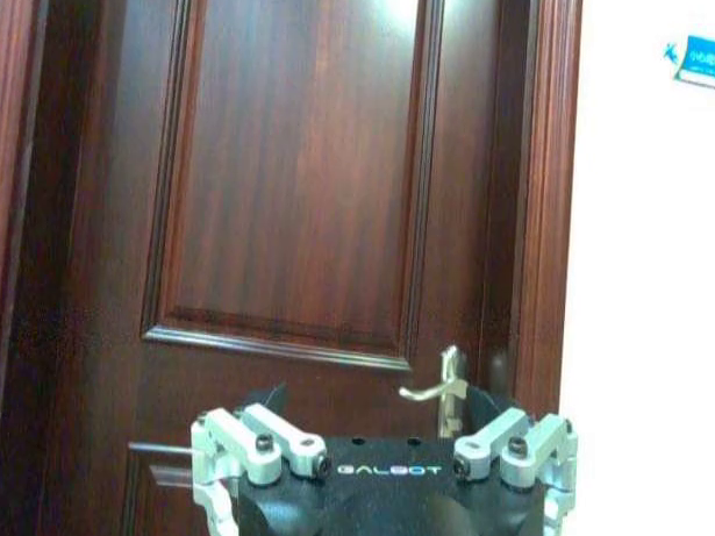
The scene depth at the surface at (13, 168) is 46 cm.
The estimated distance from the surface at (703, 487) to the surface at (630, 250) is 29 cm.
The surface at (703, 487) is at a depth of 57 cm.
